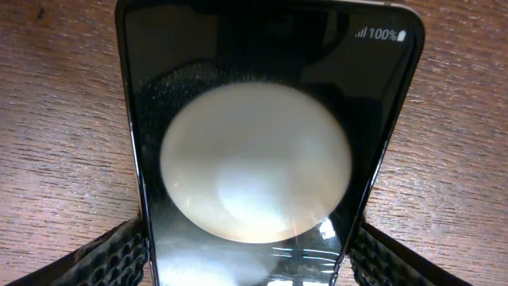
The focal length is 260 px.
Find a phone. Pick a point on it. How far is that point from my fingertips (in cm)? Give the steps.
Where the fingertips would meet: at (251, 234), depth ≈ 9.5 cm
Phone: at (330, 48), depth ≈ 5.9 cm
Ahead = object depth − fingertip depth = 5.9 − 9.5 = -3.6 cm
Right of the fingertips ≈ 1.9 cm
Down from the fingertips ≈ -5.6 cm
Straight-line distance = √(ahead² + right² + down²) = √((-3.6)² + 1.9² + (-5.6)²) = 6.9 cm
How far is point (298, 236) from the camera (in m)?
0.08
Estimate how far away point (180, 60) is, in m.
0.06
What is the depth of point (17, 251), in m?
0.10
